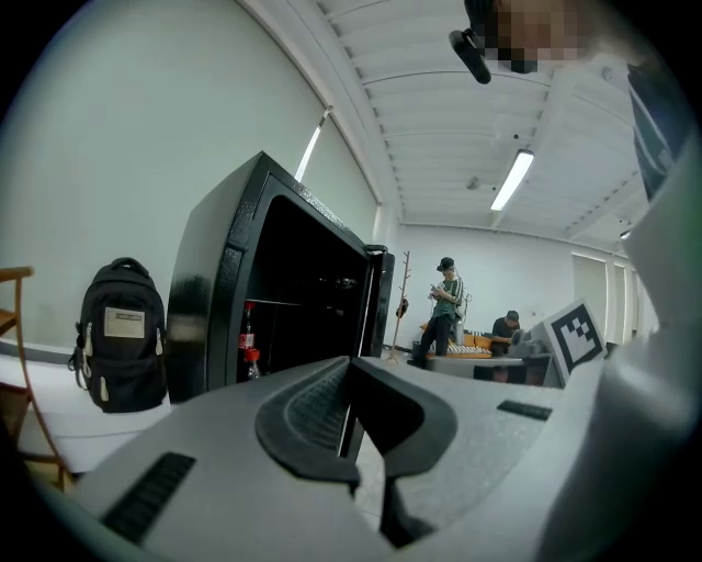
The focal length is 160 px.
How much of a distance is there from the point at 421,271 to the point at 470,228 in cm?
143.5

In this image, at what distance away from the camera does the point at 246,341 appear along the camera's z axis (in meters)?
0.39

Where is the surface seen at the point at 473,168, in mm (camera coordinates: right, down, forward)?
(1732, -1548, 1743)

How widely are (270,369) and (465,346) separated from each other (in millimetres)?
2979

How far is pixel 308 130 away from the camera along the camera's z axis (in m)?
1.03

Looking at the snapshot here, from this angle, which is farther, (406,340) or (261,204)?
(406,340)

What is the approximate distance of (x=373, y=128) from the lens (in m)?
1.51

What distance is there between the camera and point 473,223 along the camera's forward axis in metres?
2.86

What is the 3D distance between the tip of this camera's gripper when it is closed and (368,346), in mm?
341

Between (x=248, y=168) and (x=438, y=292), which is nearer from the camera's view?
(x=248, y=168)

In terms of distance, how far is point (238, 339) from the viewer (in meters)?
0.15

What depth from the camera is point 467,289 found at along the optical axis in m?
2.83

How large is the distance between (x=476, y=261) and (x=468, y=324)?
125.4 cm

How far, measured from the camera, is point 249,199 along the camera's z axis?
147 millimetres

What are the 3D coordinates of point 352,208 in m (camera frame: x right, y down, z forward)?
(0.032, -0.849, 1.896)

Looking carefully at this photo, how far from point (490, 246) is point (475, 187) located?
1.73 m

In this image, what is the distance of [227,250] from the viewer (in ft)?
0.45

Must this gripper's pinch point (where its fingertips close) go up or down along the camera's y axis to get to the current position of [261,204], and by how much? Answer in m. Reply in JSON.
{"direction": "up", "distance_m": 0.134}

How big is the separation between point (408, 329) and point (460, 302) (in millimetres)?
1391

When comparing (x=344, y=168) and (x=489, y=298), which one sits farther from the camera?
(x=489, y=298)

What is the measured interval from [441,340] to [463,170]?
244.8 cm

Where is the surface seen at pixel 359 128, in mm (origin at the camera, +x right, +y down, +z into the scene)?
(100, -1618, 1423)

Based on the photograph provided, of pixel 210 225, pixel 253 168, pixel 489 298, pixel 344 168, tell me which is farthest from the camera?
pixel 489 298

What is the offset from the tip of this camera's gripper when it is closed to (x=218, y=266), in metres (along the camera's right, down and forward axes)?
(-0.132, -0.065, 0.022)

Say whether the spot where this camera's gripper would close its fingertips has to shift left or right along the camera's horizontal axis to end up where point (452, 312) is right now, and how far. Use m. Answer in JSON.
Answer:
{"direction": "right", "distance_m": 1.378}

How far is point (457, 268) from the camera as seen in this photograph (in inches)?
117.14

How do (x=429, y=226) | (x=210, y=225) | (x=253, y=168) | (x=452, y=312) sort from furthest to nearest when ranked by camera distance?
(x=429, y=226) → (x=452, y=312) → (x=210, y=225) → (x=253, y=168)
